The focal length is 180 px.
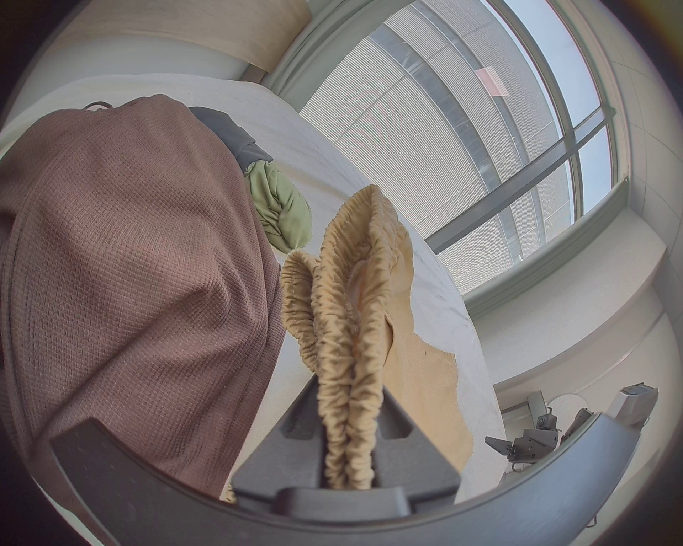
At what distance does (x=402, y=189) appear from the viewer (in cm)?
119.9

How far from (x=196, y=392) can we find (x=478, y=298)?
2.078 meters

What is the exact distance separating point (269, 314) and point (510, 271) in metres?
2.045

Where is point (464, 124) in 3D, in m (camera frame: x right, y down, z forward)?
(0.784, -0.952, 0.836)

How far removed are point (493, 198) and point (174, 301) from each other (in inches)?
67.84

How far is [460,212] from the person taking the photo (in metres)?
1.269

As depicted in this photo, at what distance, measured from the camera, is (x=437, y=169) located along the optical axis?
41.95 inches

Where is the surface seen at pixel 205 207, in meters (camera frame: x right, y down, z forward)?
(-0.101, -0.049, 0.113)

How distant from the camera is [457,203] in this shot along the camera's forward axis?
48.07 inches

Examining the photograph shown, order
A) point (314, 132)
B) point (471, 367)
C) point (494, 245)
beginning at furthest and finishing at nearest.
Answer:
point (494, 245) → point (314, 132) → point (471, 367)

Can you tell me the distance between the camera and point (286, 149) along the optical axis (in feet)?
1.228

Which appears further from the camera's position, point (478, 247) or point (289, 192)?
point (478, 247)

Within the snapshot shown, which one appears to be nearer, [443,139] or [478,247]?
[443,139]

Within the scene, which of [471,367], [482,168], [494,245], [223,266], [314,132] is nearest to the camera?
[223,266]

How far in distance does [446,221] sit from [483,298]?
894 mm

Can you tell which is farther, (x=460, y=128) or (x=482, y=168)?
(x=482, y=168)

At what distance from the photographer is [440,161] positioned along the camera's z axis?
1.026 meters

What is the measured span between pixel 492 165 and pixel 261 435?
5.617 feet

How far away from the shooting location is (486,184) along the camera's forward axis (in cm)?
108.9

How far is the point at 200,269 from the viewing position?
0.091 metres

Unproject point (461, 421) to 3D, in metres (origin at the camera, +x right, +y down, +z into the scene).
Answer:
(0.260, 0.321, 0.287)

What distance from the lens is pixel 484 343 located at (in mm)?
1562

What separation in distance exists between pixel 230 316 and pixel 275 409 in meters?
0.084
